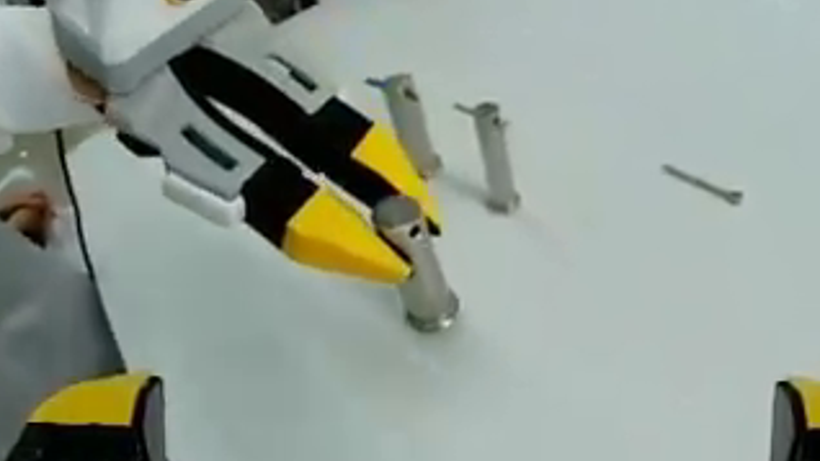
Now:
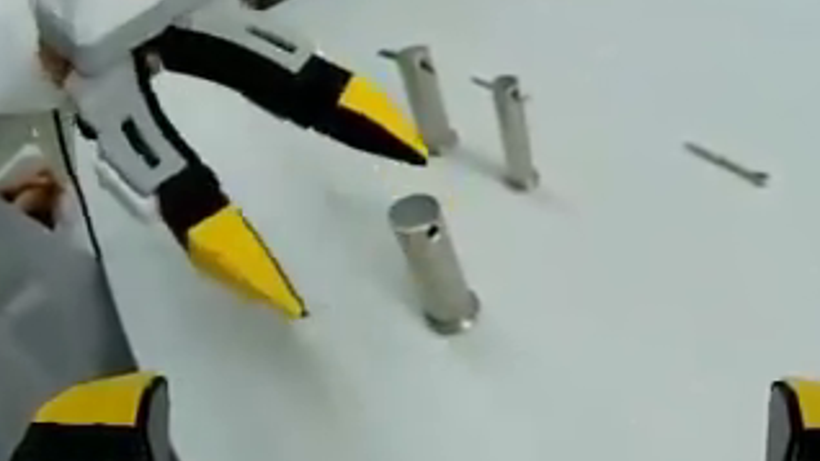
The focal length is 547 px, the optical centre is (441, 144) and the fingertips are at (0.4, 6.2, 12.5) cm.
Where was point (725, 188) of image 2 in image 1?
[704, 208]
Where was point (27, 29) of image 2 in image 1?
[46, 47]
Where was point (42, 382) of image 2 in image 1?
[36, 392]
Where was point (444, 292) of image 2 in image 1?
[426, 291]
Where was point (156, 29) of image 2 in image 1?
[182, 47]
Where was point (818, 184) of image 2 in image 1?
[797, 201]
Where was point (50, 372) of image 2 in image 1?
[43, 384]
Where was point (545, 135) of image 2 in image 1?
[524, 159]
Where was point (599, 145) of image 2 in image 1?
[580, 168]
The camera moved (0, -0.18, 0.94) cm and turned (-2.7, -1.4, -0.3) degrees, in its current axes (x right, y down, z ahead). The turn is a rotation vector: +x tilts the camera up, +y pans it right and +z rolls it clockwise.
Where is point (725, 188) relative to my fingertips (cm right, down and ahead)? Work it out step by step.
Same point in image 1: (704, 208)
Lens distortion: too large to triangulate
Depth ≈ 25.2 cm
Right of the camera ≈ 14.5 cm
Down from the camera ≈ 2.3 cm
From the fingertips = (right, down, depth) - fingertips = (14.5, 2.3, 25.2) - (0.4, 6.2, 12.5) = (14.1, -3.9, 12.7) cm
Is that point where the fingertips would close? no
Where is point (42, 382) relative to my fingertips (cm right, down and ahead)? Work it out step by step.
Same point in image 1: (36, 392)
Lens distortion: too large to triangulate
Depth ≈ 19.7 cm
Right of the camera ≈ -19.7 cm
Down from the camera ≈ 11.7 cm
From the fingertips = (right, down, depth) - fingertips = (-19.7, 11.7, 19.7) - (0.4, 6.2, 12.5) = (-20.1, 5.5, 7.2) cm
Is that point where the fingertips would close? no
